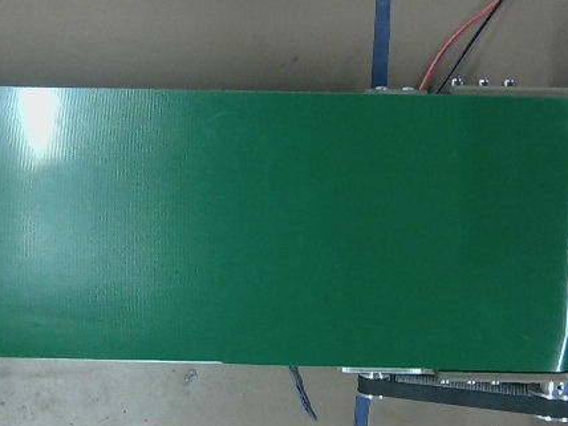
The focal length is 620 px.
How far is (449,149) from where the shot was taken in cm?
33.1

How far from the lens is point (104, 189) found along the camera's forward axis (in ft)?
1.13

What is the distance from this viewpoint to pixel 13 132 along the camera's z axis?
0.34 meters

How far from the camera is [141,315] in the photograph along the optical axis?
344 mm

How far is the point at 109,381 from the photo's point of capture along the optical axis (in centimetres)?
42.0

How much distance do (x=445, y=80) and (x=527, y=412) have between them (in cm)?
20.7

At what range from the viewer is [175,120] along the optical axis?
0.34 metres

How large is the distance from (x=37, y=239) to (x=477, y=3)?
30.2 cm

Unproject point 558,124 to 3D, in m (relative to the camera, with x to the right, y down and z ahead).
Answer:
(0.147, -0.048, 0.327)

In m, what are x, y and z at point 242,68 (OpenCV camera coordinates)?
(-0.027, -0.093, 0.405)

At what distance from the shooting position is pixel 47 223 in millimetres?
346

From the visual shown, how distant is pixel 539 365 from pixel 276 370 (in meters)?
0.17

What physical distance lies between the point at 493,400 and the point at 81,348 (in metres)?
0.23

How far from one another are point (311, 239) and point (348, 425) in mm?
153

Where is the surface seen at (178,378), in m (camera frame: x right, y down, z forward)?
(-0.071, 0.113, 0.417)

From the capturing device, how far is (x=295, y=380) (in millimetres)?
413

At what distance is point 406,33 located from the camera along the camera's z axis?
0.40m

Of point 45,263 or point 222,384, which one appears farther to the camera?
point 222,384

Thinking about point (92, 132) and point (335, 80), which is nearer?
point (92, 132)

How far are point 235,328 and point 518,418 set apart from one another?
211 millimetres
